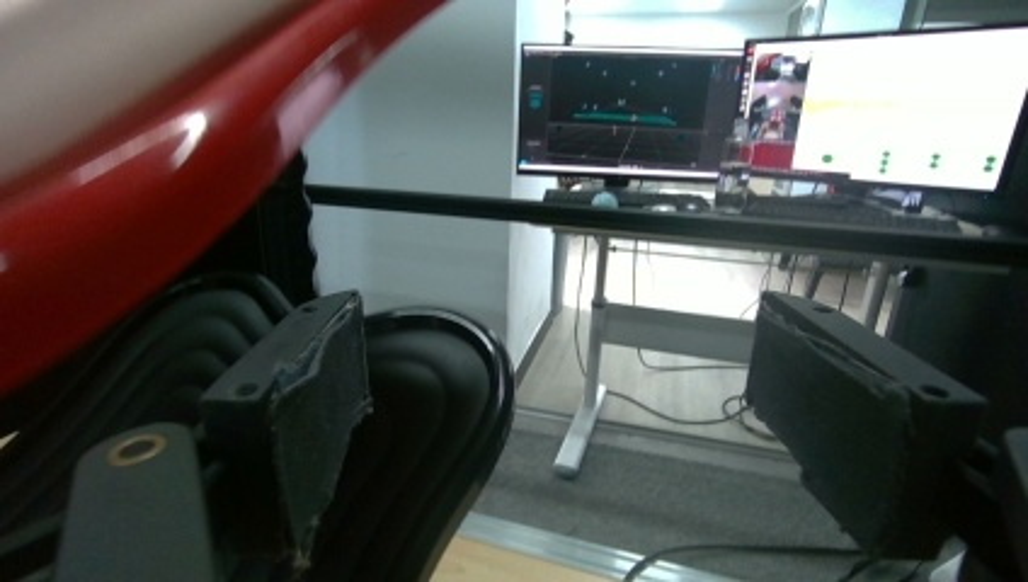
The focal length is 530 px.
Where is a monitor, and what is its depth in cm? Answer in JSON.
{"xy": [626, 110], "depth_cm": 148.1}
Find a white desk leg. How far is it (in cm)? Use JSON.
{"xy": [583, 423], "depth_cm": 167.9}
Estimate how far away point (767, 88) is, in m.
1.411
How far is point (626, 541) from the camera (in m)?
1.279
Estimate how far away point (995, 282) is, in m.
1.254
